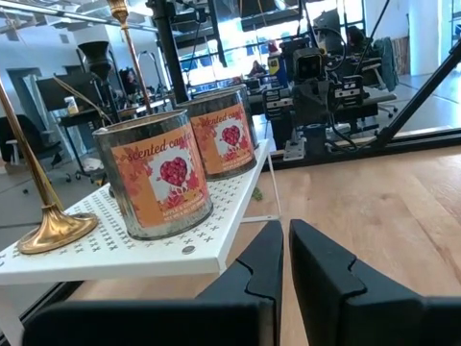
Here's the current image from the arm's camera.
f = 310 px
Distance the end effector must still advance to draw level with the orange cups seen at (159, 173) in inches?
4.5

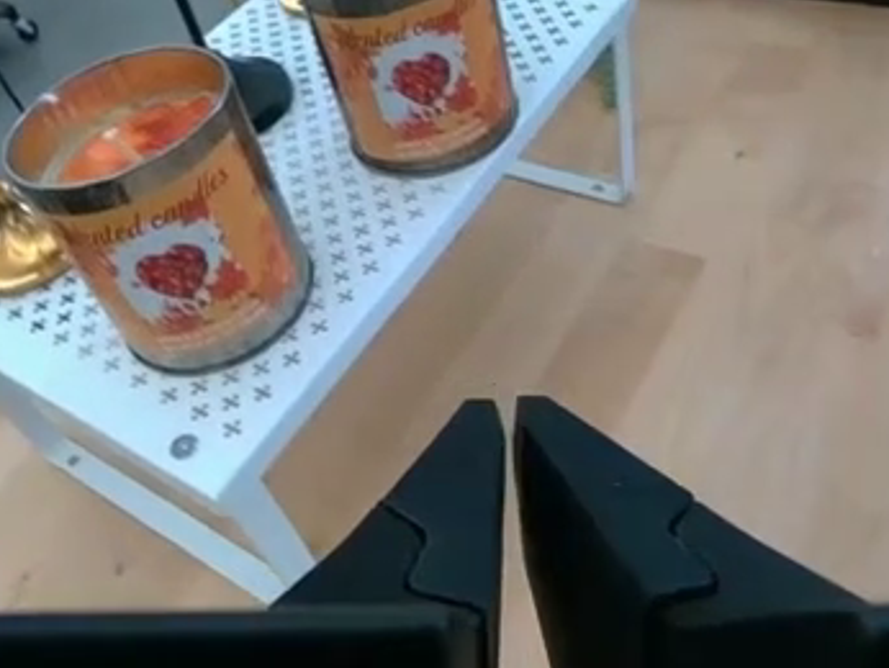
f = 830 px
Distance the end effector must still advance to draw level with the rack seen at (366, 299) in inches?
7.3

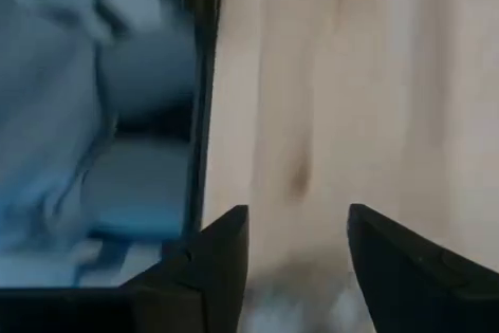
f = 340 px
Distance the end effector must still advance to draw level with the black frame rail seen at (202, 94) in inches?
8.3

